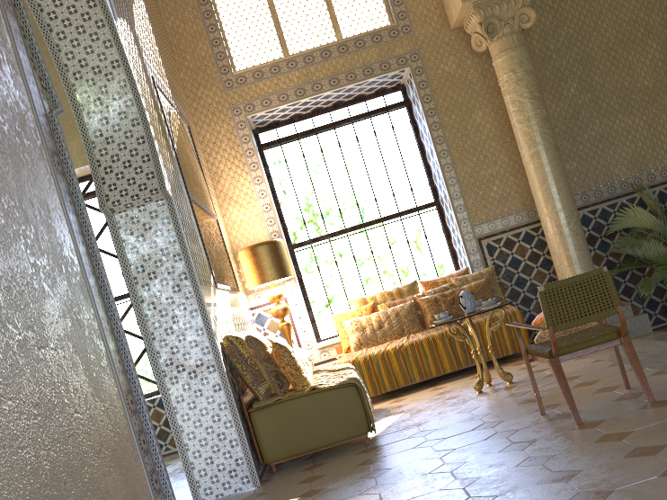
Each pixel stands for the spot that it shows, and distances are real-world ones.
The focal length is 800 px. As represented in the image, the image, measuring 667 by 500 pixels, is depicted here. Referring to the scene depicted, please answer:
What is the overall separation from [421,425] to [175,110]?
5.61 meters

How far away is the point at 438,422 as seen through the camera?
862cm

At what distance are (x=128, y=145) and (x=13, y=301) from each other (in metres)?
5.15

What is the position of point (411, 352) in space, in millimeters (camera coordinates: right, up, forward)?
(1154, -1528, 11728)

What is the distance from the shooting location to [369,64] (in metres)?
13.4

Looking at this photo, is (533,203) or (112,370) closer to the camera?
(112,370)

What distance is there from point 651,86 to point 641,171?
1398 mm

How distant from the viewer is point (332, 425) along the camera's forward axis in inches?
330

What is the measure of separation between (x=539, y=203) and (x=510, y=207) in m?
0.80

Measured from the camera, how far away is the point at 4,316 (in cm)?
313

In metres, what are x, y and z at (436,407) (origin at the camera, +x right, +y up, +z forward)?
(1.26, -1.93, 9.63)

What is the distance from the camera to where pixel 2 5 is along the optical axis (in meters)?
4.49

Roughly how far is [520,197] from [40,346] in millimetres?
10862

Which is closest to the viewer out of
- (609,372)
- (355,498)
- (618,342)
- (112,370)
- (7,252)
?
(7,252)

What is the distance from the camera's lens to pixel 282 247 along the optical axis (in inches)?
482

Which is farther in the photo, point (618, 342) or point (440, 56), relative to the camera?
point (440, 56)

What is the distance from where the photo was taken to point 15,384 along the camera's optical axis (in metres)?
3.02

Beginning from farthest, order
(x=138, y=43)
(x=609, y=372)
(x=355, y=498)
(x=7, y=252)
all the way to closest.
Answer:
(x=138, y=43)
(x=609, y=372)
(x=355, y=498)
(x=7, y=252)

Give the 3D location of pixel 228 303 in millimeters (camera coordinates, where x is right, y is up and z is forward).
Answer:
(-1367, -700, 10364)

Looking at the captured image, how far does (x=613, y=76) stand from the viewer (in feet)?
44.0

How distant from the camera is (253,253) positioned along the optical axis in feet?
39.5

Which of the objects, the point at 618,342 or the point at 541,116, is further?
the point at 541,116

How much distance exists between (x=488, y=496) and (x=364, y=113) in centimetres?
990
